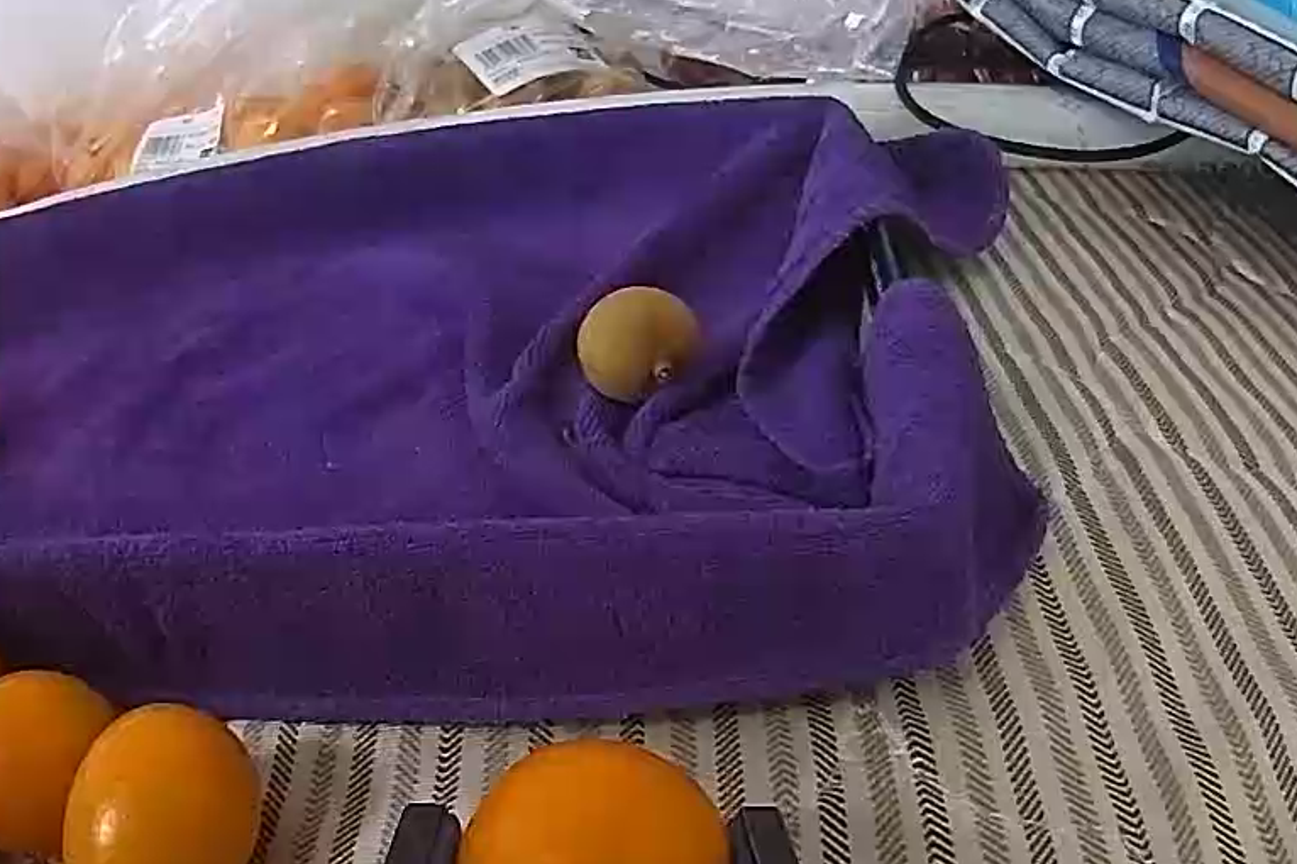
**Teleop here, how wide is the smaller dull-yellow round fruit seen at [640, 337] so I can set the jaws?
Options: 3 centimetres | 1 centimetre**
3 centimetres

**Next, the distance between the smaller dull-yellow round fruit seen at [640, 337] and the deep purple terry towel seen at [302, 453].
Options: 9 centimetres | 4 centimetres**
9 centimetres

